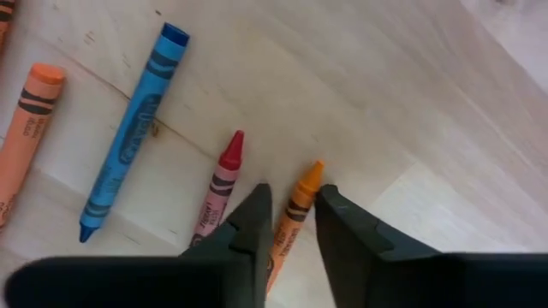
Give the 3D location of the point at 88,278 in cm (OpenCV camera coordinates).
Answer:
(-2.2, 1.5, 3.3)

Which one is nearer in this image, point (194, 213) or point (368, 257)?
point (368, 257)

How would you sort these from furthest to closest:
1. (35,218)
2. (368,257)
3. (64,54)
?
(35,218)
(64,54)
(368,257)

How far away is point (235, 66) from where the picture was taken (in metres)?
0.09

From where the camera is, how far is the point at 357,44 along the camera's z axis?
0.277 feet

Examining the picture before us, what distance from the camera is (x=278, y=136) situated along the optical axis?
0.10 m

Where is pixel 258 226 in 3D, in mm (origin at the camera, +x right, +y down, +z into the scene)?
(-4, 19, 71)

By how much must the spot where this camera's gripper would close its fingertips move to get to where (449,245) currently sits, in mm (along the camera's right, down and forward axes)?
(62, 20, 4)

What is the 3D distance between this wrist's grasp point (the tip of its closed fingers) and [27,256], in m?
0.11

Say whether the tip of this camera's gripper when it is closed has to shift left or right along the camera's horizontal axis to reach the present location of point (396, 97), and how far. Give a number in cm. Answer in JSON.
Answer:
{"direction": "right", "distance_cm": 3.0}

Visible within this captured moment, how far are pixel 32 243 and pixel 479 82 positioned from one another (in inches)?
6.78

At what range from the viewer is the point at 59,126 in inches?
3.56

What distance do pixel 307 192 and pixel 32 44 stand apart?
98mm

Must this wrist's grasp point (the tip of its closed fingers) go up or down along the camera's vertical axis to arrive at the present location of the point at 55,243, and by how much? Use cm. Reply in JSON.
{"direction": "down", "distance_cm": 1.8}

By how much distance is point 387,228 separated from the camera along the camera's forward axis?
7.1 centimetres

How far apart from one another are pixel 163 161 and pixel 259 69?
45mm

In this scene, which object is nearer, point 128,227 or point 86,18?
point 86,18

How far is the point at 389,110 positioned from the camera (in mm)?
92

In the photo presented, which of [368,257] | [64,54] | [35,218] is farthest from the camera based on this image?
[35,218]

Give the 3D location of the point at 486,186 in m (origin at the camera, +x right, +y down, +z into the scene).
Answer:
(0.080, 0.013, 0.103)

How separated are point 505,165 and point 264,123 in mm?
89

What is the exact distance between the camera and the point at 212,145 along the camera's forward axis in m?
0.10

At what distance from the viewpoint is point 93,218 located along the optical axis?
98mm

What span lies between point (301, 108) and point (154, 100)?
0.05 meters

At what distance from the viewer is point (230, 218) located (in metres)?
0.07

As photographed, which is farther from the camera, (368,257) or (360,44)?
(360,44)
